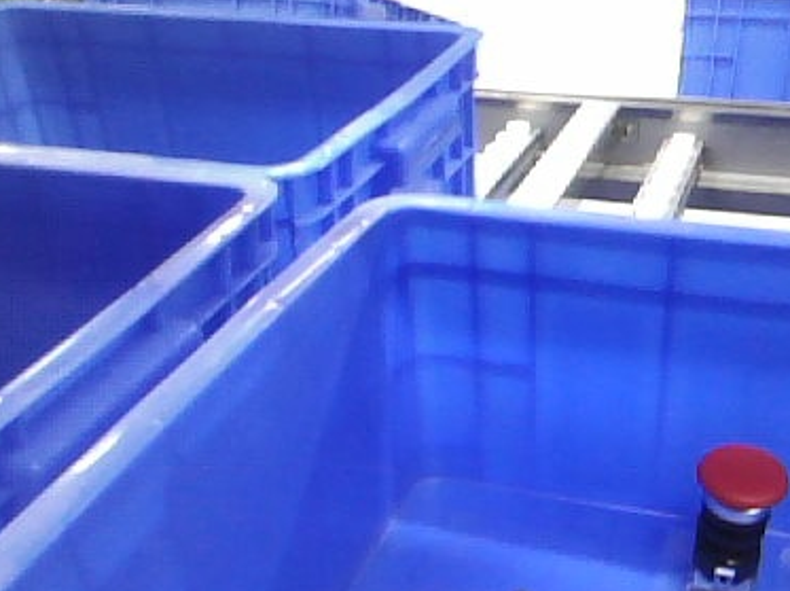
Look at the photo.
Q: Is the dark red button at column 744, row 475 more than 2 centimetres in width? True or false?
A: true
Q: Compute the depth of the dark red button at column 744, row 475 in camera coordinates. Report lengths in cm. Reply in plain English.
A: The distance between the lens and the dark red button at column 744, row 475 is 42.7 centimetres.
